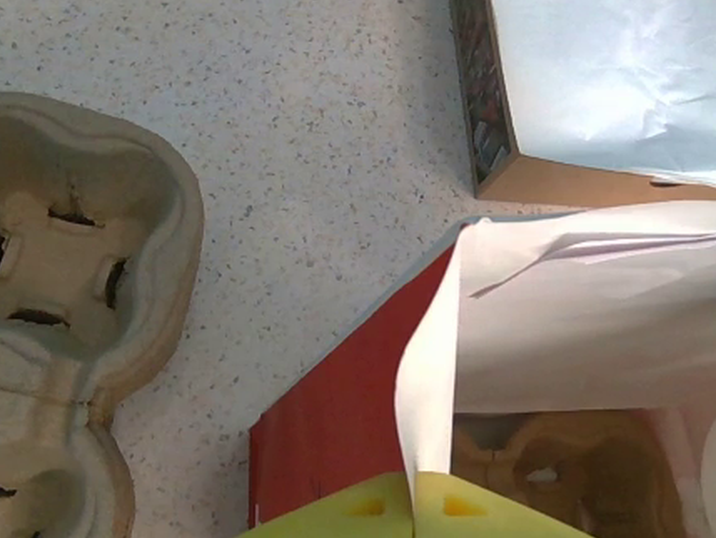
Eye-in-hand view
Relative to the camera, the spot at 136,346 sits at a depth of 23.4 cm.
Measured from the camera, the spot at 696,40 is 43.5 cm away.
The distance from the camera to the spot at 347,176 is 38.3 cm.
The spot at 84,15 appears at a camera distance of 37.5 cm.
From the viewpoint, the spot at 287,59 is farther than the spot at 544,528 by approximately 32.8 cm.
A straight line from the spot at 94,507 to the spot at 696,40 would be 45.5 cm long.
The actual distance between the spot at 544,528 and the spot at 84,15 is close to 39.0 cm.
